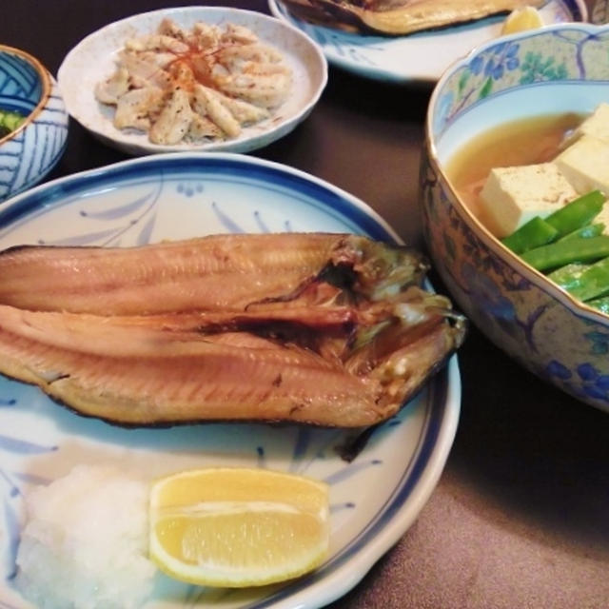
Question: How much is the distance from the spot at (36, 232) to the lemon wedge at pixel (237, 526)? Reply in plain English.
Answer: Around 184 millimeters, point to point.

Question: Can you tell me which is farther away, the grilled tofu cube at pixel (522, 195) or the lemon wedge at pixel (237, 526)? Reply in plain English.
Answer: It would be the grilled tofu cube.

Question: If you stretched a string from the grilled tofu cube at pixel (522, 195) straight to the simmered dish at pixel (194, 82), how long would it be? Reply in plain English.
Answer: I'd say 207 millimeters.

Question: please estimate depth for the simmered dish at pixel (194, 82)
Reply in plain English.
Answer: 578 millimeters.

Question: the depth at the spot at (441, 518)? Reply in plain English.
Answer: It's 410 millimeters away.

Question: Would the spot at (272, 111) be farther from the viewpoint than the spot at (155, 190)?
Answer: yep

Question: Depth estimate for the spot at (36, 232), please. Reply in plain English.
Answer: Looks like 481 millimeters.

